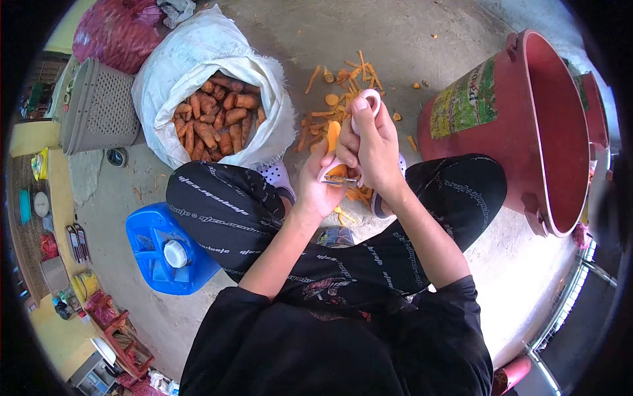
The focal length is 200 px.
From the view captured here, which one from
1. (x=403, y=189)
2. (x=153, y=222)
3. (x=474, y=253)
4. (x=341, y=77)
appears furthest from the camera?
(x=474, y=253)

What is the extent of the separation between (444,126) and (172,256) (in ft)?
2.54

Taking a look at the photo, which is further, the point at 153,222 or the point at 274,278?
the point at 153,222

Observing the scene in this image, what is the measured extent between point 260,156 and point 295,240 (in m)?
0.40

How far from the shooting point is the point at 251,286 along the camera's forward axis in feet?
1.00

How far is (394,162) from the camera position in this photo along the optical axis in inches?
9.02

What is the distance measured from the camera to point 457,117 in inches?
14.30

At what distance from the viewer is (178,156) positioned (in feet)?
1.77

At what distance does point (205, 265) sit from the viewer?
483mm

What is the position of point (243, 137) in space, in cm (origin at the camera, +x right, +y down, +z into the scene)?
(-26.8, -22.0, 67.0)

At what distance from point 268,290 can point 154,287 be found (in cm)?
48.0

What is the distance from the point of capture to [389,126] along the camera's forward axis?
22.1 centimetres

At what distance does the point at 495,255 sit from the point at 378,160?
105.2 centimetres

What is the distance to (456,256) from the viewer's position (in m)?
0.24

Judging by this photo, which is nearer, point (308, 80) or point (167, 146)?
point (167, 146)

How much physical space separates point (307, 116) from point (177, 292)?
2.324 feet

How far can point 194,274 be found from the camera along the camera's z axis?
44.4cm

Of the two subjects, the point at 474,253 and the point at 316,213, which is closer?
the point at 316,213

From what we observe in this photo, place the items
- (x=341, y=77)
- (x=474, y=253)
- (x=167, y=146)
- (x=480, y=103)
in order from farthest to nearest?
(x=474, y=253) → (x=341, y=77) → (x=167, y=146) → (x=480, y=103)

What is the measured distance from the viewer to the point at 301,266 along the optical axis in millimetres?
373

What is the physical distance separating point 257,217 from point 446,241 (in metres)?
0.32

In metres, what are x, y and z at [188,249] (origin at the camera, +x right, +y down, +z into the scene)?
(-0.335, 0.131, 0.439)

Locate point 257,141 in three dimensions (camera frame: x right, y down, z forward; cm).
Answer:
(-17.3, -16.3, 54.6)
